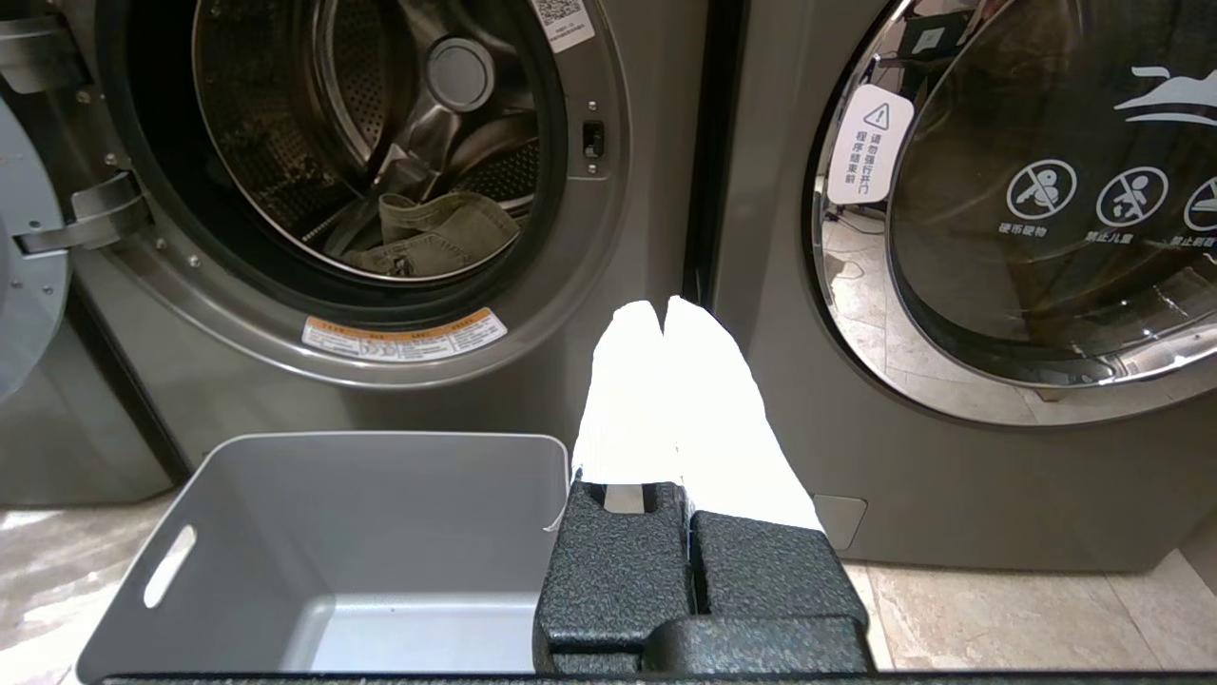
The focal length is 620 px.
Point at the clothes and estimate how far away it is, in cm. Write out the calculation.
Position in the image: (441, 229)
Edge pixels: (429, 202), (432, 276)
Size in the image = √((432 − 429)² + (276 − 202)²) = 74 px
Real size ≈ 9.7 cm
Depth = focal length × real size / size in the image = 620 × 9.7 / 74 = 81.3 cm
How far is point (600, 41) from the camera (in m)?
0.566
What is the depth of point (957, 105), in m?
0.513
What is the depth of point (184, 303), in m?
0.703
